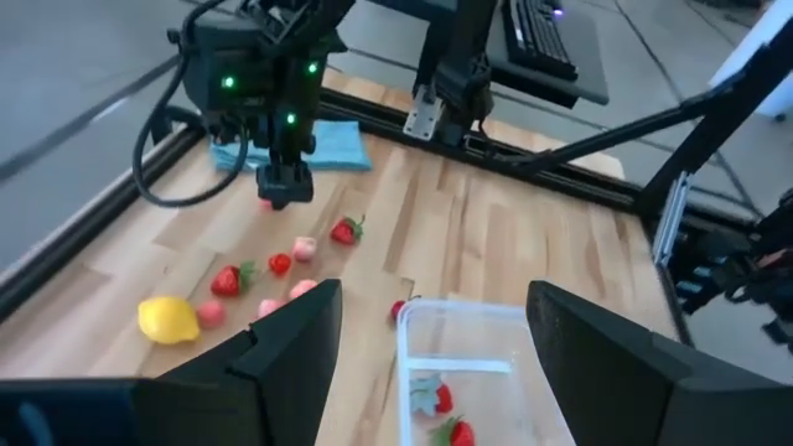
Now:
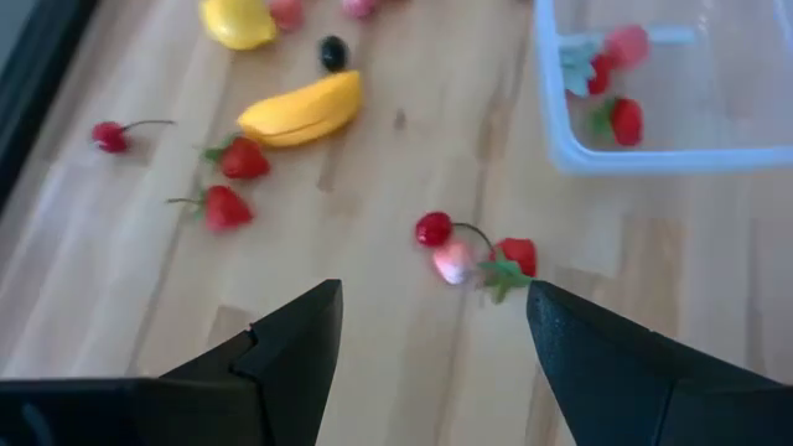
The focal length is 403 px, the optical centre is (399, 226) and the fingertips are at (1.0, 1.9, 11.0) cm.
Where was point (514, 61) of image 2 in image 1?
[385, 376]
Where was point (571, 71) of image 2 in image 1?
[423, 394]
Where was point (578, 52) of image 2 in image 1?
[429, 381]
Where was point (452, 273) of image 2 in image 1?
out of view
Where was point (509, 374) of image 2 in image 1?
out of view
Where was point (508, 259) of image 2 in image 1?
out of view
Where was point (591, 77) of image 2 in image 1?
[437, 403]
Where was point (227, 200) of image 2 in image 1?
out of view
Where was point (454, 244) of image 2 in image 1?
out of view
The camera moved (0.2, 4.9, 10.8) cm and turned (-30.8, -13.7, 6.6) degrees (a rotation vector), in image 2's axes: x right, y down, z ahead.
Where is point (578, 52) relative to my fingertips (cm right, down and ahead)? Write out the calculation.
Same point in image 1: (429, 381)
Lens distortion: small
With the camera's turn undone = (429, 381) rotated by (30.8, 13.7, -6.6) degrees = (533, 148)
Shift in y = 148 - 52 = 96 px
Pixels from centre = 148 - 226 = -78 px
Depth = (focal length * move down - pixels from centre * move ahead) / shift = (403 * 4.9 - (-78) * 10.8) / 96 = (1974.7 - (-842.4)) / 96 = 2817.1 / 96 = 29.3 cm
Right of the camera ~ 13.1 cm
Down from the camera ~ -12.8 cm
From the fingertips = (right, down, depth) - fingertips = (13.1, -12.8, 29.3) - (1.0, 1.9, 11.0) = (12.1, -14.7, 18.3) cm
If I closed now, would that point be between the fingertips? no
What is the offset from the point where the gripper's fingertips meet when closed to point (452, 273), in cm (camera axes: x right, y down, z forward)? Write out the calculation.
Same point in image 1: out of view, so can't triangulate
Depth by eye ~ 25.9 cm
Right of the camera = (x - centre x) * depth / focal length = (452 - 399) * 25.9 / 403 = 3.4 cm
Down from the camera = (y - centre y) * depth / focal length = (273 - 226) * 25.9 / 403 = 3.0 cm
From the fingertips = (right, down, depth) - fingertips = (3.4, 3.0, 25.9) - (1.0, 1.9, 11.0) = (2.4, 1.1, 14.9) cm
If I closed now, would that point be between the fingertips? no
